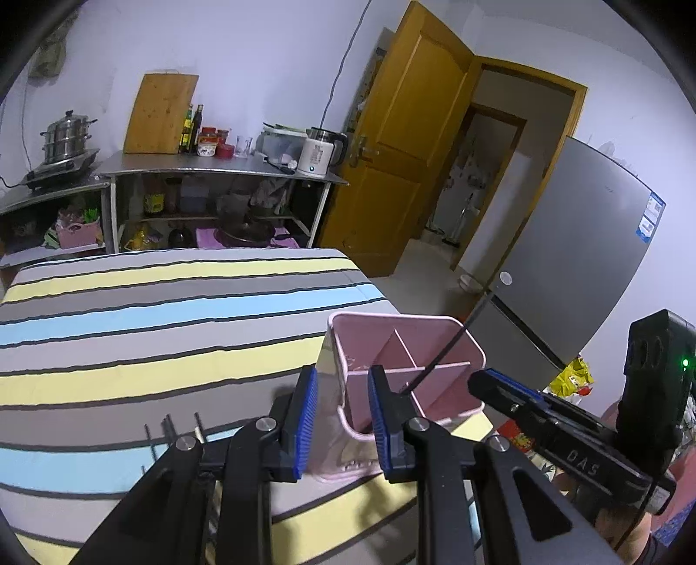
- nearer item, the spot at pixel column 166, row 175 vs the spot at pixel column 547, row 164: The spot at pixel column 166, row 175
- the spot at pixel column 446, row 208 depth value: 3.38 meters
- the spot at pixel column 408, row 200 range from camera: 1.75 meters
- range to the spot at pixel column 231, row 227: 1.21 meters
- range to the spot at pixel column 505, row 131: 2.21 meters
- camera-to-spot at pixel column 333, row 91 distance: 1.25 meters
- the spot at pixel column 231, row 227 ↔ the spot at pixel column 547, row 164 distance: 2.77 meters
